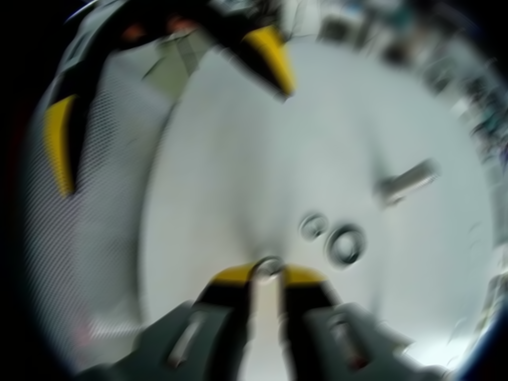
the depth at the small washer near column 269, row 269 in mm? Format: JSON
{"value_mm": 122}
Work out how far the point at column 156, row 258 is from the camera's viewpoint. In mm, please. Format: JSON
{"value_mm": 125}
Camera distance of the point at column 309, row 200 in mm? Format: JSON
{"value_mm": 140}
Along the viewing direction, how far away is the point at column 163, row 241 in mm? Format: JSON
{"value_mm": 130}
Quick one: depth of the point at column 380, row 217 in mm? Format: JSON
{"value_mm": 135}
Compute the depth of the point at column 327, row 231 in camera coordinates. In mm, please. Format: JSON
{"value_mm": 132}
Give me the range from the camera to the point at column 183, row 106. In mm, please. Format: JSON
{"value_mm": 179}
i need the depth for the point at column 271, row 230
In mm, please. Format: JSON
{"value_mm": 133}
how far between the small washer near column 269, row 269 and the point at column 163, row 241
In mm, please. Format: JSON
{"value_mm": 96}
